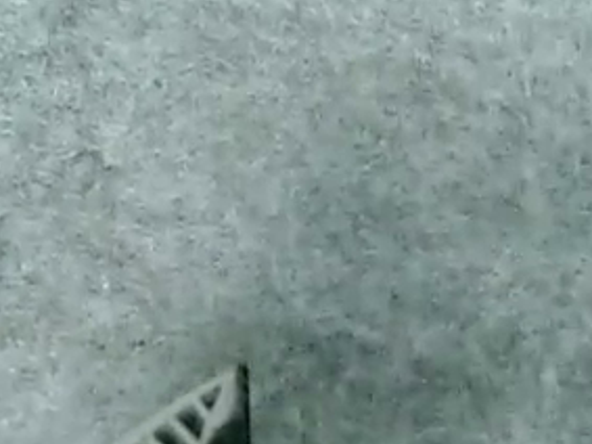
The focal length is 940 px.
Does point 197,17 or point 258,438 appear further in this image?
point 197,17

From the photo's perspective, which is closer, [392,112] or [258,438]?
[258,438]

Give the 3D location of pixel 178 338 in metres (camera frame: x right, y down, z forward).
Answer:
(-0.025, 0.025, 0.206)

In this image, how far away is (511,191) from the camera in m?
0.24

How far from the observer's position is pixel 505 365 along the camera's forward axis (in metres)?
0.22

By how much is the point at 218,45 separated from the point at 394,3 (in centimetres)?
5.3

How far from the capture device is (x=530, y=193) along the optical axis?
24.2 centimetres

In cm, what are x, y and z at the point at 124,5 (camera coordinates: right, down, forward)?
(-4.3, -5.4, 24.1)

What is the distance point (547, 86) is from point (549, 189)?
3.3 centimetres

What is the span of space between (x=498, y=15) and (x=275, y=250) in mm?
102

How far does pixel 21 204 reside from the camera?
21.2 centimetres

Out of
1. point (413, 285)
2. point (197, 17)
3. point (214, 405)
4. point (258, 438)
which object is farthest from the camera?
point (197, 17)

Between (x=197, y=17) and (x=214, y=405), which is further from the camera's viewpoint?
(x=197, y=17)

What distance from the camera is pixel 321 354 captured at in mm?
211

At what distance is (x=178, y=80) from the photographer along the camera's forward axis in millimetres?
234

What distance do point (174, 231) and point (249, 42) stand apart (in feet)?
0.19

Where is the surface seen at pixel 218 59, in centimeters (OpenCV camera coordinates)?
(-1.9, -4.1, 24.0)

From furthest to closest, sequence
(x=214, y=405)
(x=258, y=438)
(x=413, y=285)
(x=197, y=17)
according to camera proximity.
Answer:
(x=197, y=17) → (x=413, y=285) → (x=258, y=438) → (x=214, y=405)

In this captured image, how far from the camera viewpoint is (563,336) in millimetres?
226

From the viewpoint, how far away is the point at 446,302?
223 mm

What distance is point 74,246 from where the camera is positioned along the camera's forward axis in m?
0.21
